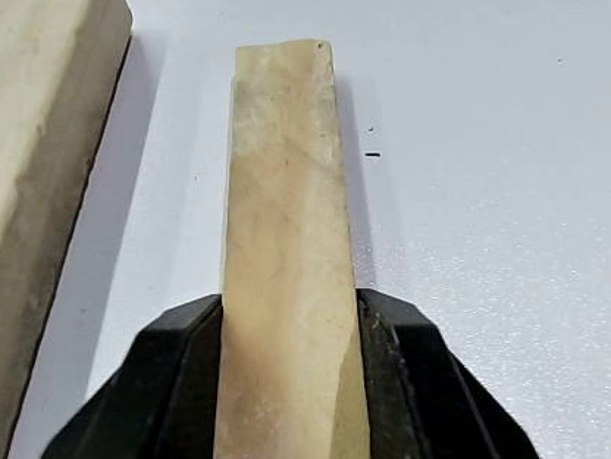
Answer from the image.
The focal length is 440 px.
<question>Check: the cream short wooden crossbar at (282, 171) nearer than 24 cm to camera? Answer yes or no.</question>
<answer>Yes.</answer>
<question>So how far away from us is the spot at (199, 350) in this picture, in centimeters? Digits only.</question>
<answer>7.6</answer>
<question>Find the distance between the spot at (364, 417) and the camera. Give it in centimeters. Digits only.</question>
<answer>8.0</answer>
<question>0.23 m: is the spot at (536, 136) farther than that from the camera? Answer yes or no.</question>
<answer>No.</answer>
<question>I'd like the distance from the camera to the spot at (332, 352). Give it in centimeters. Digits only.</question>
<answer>8.7</answer>
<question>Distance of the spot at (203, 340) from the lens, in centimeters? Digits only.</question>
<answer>7.9</answer>
